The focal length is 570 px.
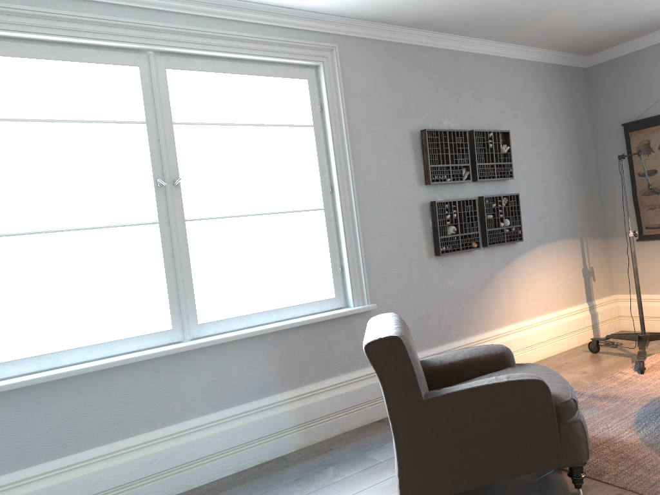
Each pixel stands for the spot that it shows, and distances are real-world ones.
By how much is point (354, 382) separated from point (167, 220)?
1607mm

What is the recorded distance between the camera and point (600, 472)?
2.65 m

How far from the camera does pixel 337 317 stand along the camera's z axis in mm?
3692

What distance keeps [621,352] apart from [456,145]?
2.27 m

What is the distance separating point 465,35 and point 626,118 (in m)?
2.03

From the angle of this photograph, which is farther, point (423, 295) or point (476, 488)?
point (423, 295)

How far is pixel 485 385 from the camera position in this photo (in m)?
2.44

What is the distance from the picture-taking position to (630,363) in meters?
4.47

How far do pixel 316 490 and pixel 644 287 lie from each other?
163 inches

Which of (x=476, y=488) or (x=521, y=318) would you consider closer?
(x=476, y=488)

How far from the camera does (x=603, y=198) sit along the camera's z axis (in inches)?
226

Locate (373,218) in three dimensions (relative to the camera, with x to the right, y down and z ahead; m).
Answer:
(0.31, -0.18, 4.01)

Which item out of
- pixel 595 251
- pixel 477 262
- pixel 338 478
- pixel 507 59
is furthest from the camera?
pixel 595 251

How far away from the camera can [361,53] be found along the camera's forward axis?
4059 mm

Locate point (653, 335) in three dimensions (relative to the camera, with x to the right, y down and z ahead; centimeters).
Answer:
(252, 71, 445)

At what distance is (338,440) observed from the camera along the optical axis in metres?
3.55

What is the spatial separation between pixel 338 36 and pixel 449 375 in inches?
94.0

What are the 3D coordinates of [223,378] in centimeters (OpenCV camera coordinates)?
(-61, 77, 328)

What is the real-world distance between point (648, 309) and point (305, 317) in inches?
145

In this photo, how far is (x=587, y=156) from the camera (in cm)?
565

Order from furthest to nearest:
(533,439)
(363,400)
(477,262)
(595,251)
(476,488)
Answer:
1. (595,251)
2. (477,262)
3. (363,400)
4. (476,488)
5. (533,439)

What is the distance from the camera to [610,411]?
3385 millimetres

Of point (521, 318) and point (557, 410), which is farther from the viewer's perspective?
point (521, 318)
